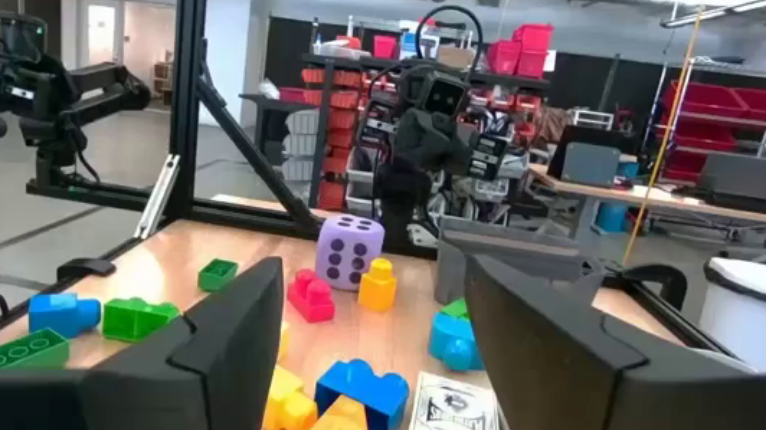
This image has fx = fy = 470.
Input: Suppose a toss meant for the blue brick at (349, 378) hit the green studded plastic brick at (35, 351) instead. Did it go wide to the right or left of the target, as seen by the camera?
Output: left
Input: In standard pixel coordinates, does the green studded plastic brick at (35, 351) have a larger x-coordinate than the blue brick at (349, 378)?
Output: no
